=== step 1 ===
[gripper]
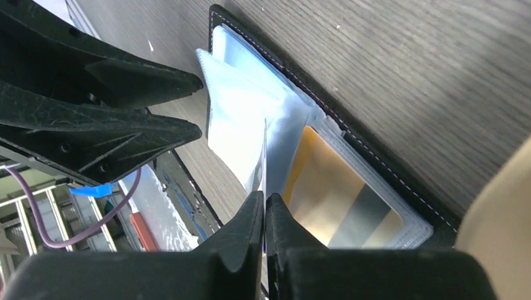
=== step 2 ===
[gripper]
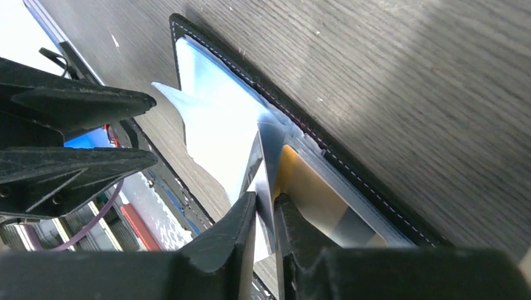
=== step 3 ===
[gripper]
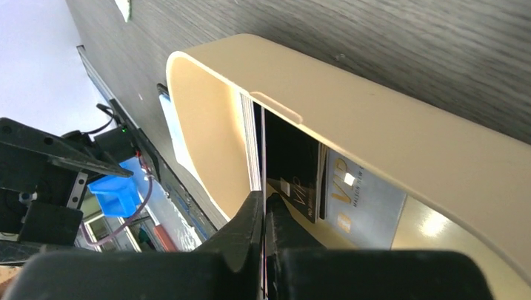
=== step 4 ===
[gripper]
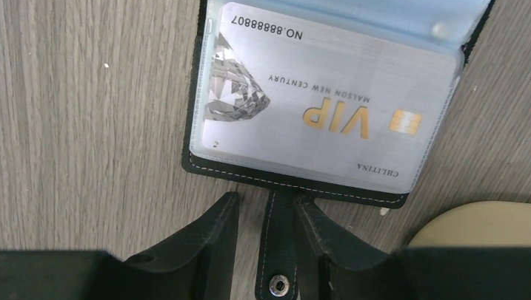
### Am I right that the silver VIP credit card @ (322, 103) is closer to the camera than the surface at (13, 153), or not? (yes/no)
Yes.

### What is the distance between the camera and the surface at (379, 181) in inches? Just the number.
5.1

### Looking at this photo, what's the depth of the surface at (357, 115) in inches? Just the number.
4.7

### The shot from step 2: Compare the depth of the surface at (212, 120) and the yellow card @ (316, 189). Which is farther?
surface at (212, 120)

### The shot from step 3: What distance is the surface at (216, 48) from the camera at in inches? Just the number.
5.5

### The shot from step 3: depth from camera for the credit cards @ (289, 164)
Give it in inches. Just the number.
6.6

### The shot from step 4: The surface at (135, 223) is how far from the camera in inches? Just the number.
6.1

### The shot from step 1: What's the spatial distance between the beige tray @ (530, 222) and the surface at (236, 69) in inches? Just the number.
5.2

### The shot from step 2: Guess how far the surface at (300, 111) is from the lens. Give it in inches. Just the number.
5.0

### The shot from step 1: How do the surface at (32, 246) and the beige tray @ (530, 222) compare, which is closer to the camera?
beige tray @ (530, 222)

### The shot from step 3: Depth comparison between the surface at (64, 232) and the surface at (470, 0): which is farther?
surface at (64, 232)

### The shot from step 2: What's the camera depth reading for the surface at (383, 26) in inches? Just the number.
3.3

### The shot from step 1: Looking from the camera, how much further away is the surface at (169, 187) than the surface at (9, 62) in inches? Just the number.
8.9

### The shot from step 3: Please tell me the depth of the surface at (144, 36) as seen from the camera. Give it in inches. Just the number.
12.4

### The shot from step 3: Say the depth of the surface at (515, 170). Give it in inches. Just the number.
2.8

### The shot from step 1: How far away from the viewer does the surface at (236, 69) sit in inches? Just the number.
6.4

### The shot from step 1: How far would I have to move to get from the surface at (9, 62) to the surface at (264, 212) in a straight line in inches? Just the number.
6.6

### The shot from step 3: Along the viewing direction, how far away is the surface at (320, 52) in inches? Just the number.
5.3

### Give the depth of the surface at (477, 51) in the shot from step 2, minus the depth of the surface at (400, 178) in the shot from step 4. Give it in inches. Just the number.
-2.4

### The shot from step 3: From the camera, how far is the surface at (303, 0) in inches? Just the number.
5.1

